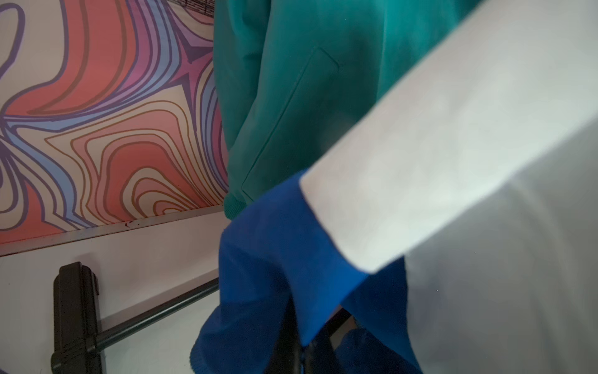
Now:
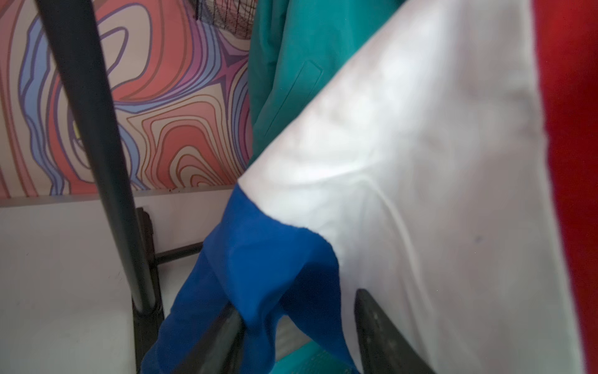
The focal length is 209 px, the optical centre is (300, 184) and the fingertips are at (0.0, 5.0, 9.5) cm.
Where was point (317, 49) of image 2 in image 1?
[334, 25]
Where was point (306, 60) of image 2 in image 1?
[315, 47]
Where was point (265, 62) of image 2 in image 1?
[241, 52]
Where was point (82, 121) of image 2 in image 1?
out of view
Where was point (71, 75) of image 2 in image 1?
out of view
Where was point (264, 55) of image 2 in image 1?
[238, 40]
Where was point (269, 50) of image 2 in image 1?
[246, 34]
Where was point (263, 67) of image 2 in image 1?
[238, 61]
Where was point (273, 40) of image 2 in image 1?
[252, 16]
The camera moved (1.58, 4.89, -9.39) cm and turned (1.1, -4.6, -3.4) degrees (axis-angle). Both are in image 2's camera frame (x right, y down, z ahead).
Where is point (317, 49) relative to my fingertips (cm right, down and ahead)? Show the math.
Same point in image 1: (334, 25)
Lens distortion: small
Corrected for the turn = (334, 25) rotated by (-1.1, 4.6, 3.4) degrees = (360, 31)
Parallax in x = 360 - 317 = 43 px
Pixels from centre = 360 - 300 = 60 px
Depth = (focal length * move right - pixels from centre * move ahead) / parallax = (209 * 1.58 - 60 * (-9.39)) / 43 = (330.22 - (-563.4)) / 43 = 893.62 / 43 = 20.8 cm
Right of the camera ≈ 1.7 cm
Down from the camera ≈ -12.6 cm
From the fingertips = (right, down, depth) - fingertips = (1.7, -12.6, 20.8) - (0.0, 5.0, 9.5) = (1.7, -17.6, 11.3) cm
Between the fingers? no
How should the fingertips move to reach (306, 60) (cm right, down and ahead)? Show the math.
Same point in image 1: (315, 47)
Lens distortion: small
Corrected for the turn = (315, 47) rotated by (-1.1, 4.6, 3.4) degrees = (340, 53)
Parallax in x = 340 - 306 = 34 px
Pixels from centre = 340 - 300 = 40 px
Depth = (focal length * move right - pixels from centre * move ahead) / parallax = (209 * 1.58 - 40 * (-9.39)) / 34 = (330.22 - (-375.6)) / 34 = 705.82 / 34 = 20.8 cm
Right of the camera ≈ 0.6 cm
Down from the camera ≈ -11.5 cm
From the fingertips = (right, down, depth) - fingertips = (0.6, -11.5, 20.8) - (0.0, 5.0, 9.5) = (0.6, -16.5, 11.3) cm
Between the fingers? no
